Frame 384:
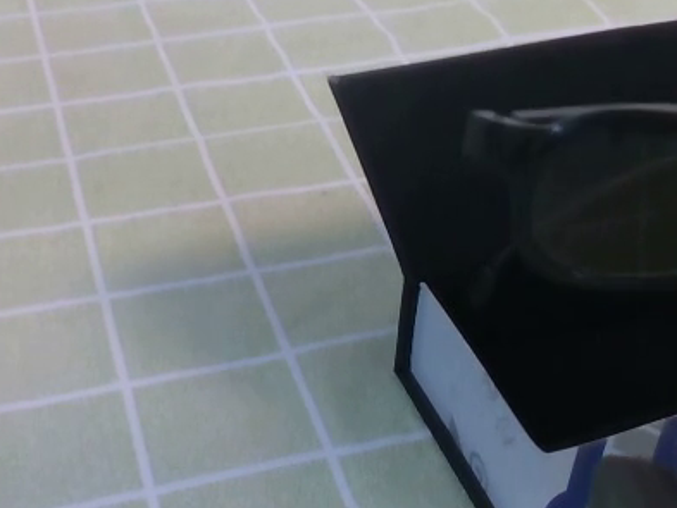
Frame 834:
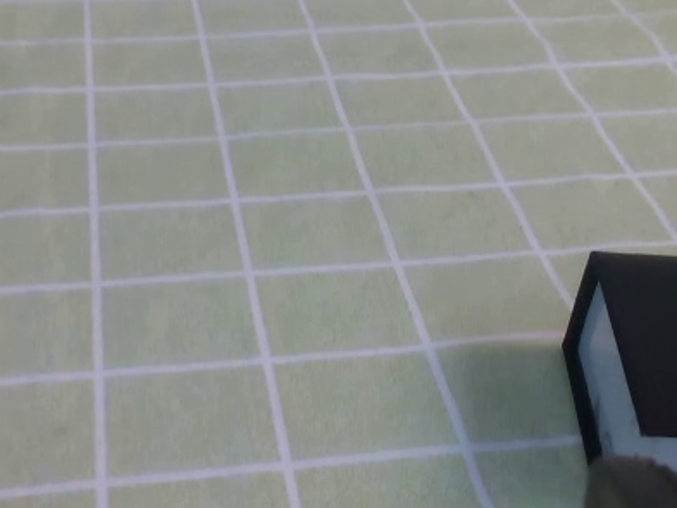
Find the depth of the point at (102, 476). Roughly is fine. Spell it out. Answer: twenty-six centimetres
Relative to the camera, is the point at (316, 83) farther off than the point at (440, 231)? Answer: yes
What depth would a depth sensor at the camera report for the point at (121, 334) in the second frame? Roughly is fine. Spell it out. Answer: thirty centimetres
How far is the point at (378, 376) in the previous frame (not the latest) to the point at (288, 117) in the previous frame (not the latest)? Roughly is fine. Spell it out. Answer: fourteen centimetres
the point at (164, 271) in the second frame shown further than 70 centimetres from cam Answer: no
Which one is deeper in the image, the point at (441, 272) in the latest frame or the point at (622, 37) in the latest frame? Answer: the point at (622, 37) in the latest frame
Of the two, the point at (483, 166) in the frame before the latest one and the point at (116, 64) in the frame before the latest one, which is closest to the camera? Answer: the point at (483, 166) in the frame before the latest one
